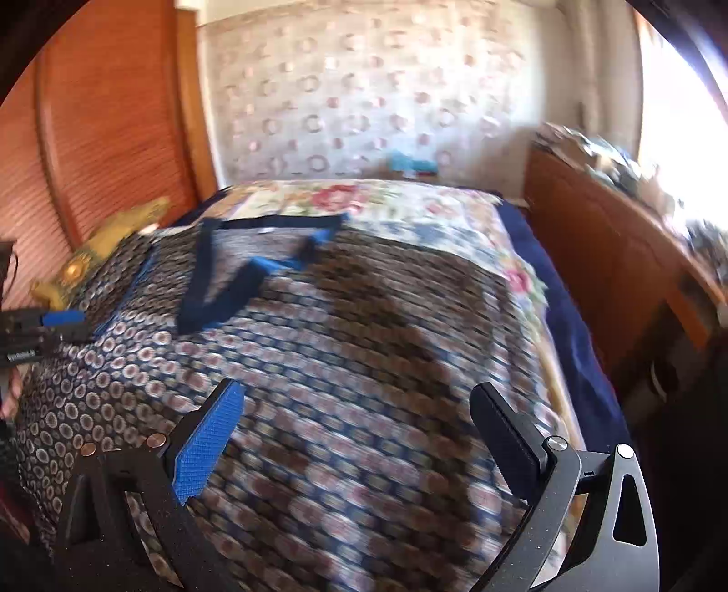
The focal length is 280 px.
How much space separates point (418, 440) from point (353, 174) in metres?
2.07

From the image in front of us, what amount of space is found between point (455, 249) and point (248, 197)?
45.00 inches

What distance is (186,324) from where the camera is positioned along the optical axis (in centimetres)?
22.6

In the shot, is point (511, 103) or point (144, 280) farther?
point (511, 103)

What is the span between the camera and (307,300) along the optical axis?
0.779 ft

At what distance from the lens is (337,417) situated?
16.3 cm

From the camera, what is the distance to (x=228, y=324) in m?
0.23

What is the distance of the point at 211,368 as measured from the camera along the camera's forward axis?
19.0 cm

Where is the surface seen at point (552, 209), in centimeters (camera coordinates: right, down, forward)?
(121.1, -56.7, 135.9)

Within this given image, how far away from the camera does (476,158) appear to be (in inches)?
66.28

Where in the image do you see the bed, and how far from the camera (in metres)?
(410, 205), 1.093 metres

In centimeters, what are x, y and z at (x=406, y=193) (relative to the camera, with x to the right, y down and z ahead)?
(22.2, -49.1, 119.7)

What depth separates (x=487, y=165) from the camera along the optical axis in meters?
1.70

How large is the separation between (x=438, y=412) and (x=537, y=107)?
7.363 feet

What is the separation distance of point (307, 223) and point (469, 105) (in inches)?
72.07

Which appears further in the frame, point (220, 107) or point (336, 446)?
point (220, 107)

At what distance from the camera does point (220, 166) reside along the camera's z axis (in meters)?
1.98

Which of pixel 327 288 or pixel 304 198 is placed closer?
pixel 327 288
